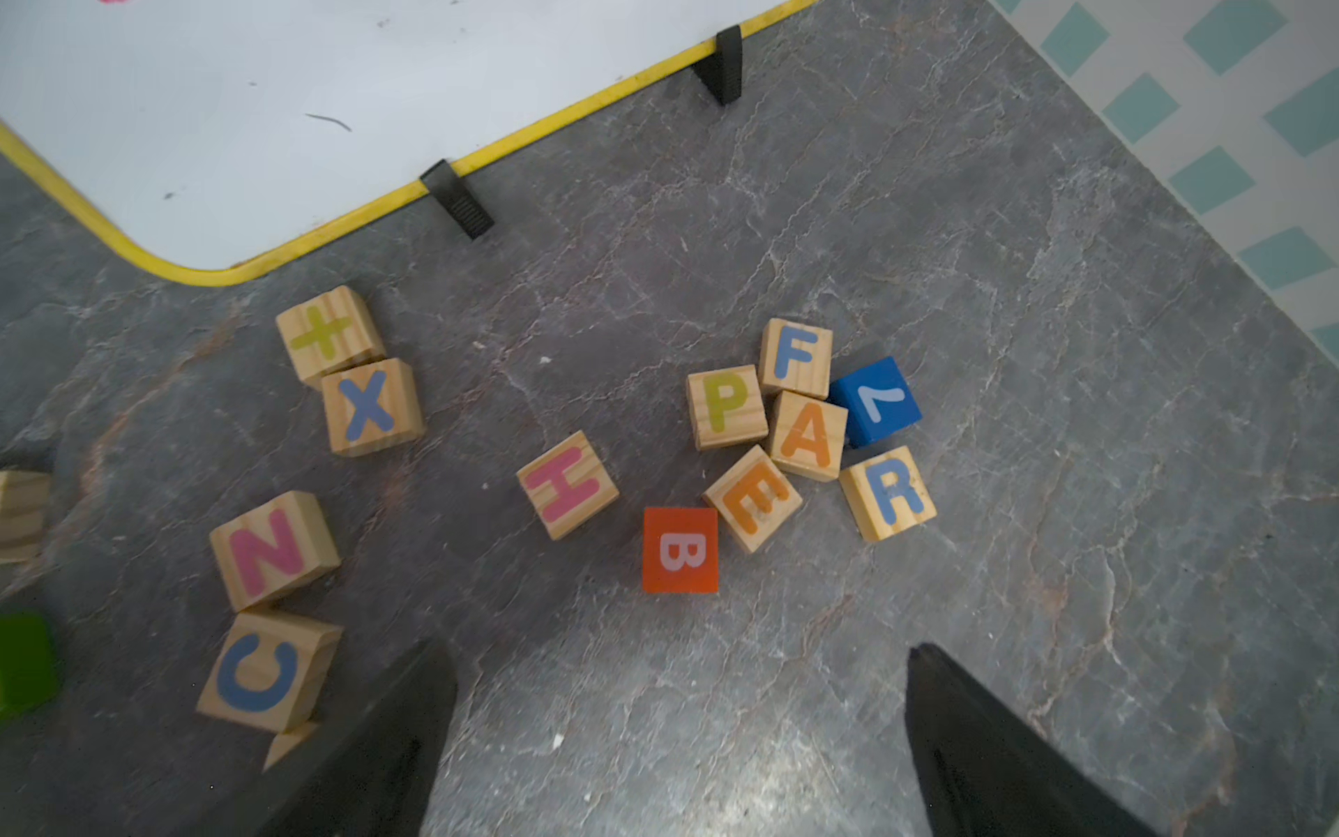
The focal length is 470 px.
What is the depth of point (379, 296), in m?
0.210
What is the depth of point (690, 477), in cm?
20.5
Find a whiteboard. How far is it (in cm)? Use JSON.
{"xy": [219, 108], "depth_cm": 15.0}
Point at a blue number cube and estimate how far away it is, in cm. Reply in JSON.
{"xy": [875, 400], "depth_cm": 20.6}
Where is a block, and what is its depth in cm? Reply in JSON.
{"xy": [808, 436], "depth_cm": 19.9}
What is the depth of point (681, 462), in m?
0.206
